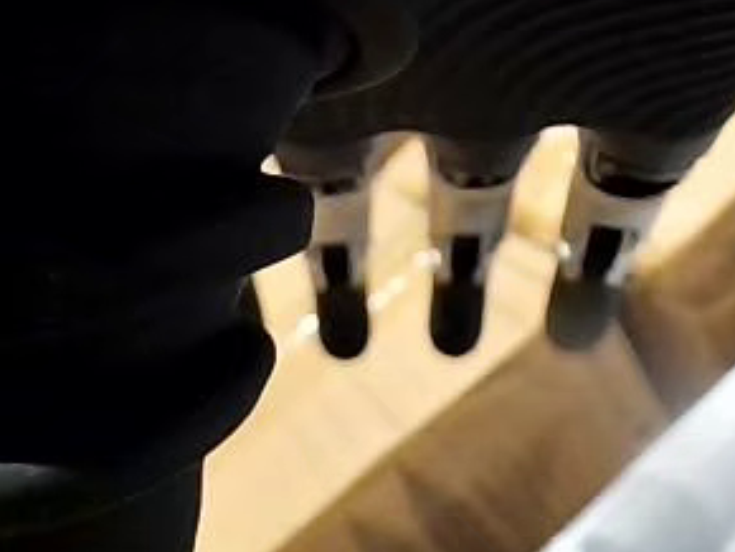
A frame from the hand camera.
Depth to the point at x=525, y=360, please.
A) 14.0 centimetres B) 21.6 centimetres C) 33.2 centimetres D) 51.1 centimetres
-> B
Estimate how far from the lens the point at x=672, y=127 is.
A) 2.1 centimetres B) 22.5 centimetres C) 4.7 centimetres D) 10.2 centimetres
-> D
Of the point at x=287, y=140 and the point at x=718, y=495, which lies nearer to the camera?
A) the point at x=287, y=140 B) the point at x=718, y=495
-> A
